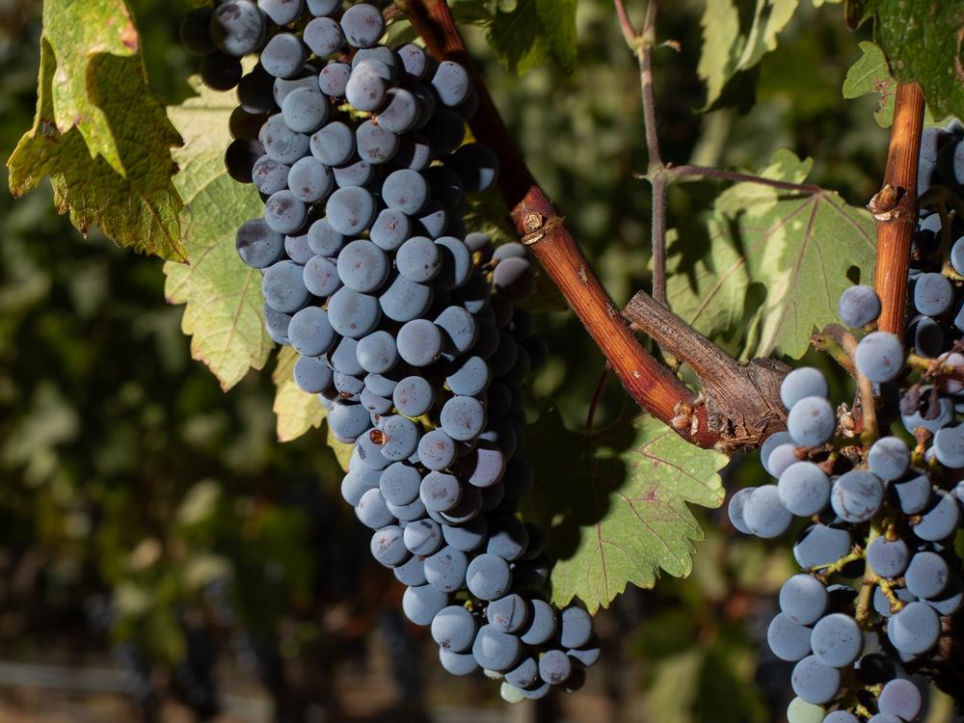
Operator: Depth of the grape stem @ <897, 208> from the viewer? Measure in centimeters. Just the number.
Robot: 36.4
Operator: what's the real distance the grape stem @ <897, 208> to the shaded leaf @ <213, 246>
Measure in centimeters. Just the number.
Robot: 19.6
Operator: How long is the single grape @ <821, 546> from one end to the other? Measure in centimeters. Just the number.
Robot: 1.3
